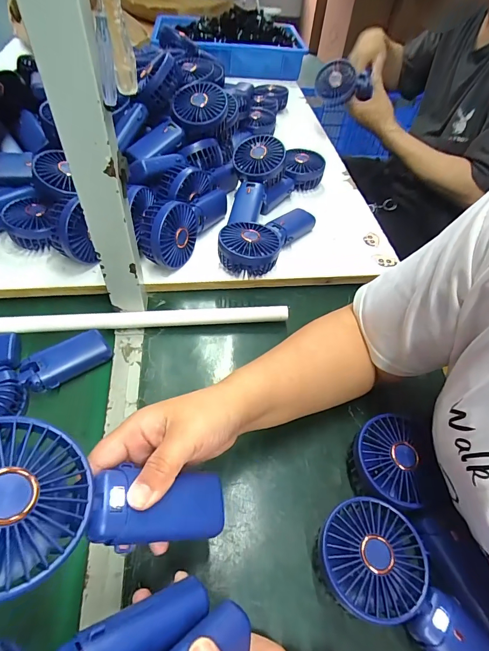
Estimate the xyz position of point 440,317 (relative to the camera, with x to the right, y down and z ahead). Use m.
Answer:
(0.156, -0.007, 0.285)

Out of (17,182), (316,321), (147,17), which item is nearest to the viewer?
(316,321)

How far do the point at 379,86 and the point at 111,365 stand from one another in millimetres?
803

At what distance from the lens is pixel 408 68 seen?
926mm

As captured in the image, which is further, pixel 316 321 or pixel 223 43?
pixel 223 43

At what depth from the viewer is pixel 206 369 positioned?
17.27 inches

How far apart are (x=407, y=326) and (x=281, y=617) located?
0.27 meters

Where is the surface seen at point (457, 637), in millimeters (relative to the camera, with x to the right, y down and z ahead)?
(161, 236, 271)

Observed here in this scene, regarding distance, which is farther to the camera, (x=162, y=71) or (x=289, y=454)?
(x=162, y=71)

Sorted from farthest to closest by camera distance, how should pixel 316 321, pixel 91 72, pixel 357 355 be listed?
pixel 316 321
pixel 357 355
pixel 91 72

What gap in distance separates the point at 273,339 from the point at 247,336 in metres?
0.04

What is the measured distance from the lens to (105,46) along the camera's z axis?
0.812 ft

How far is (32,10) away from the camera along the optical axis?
22.7 centimetres

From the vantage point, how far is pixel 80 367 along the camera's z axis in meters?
0.42

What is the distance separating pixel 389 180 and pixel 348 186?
11.59 inches

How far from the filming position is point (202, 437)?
24.3 cm

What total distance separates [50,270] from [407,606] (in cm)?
53.6

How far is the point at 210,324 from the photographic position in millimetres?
472

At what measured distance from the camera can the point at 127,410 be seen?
401 mm

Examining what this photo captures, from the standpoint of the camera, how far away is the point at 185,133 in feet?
1.85

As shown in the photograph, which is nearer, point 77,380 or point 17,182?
point 77,380

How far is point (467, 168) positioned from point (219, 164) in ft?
1.63

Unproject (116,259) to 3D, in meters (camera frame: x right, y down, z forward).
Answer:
(-0.140, -0.072, 0.392)
